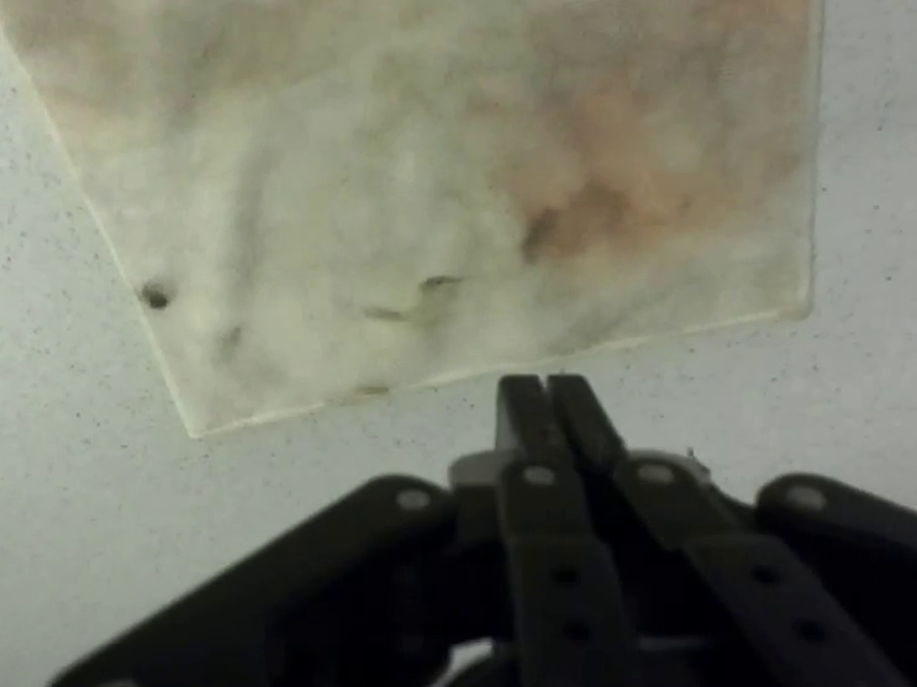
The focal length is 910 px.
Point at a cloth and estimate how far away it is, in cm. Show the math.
Pixel: (369, 120)
Opposite edges: (66, 155), (813, 155)
Apparent size = 813 - 66 = 747 px
Real size ≈ 29.8 cm
Distance from the camera = focal length * real size / apparent size = 910 * 29.8 / 747 = 36.3 cm
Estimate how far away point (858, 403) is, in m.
0.443
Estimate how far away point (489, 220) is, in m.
0.378
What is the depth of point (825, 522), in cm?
11.4
